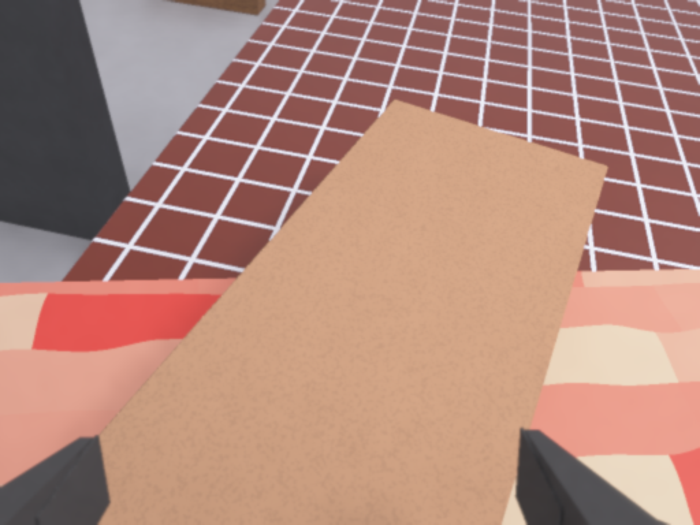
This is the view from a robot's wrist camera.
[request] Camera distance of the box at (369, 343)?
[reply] 18.6 cm
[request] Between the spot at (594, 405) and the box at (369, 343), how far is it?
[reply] 12.7 cm
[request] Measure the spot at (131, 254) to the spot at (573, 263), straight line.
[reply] 21.3 cm
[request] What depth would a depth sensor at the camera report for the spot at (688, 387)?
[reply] 26.4 cm
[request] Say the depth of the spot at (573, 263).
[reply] 21.8 cm
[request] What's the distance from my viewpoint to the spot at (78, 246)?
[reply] 152.4 cm
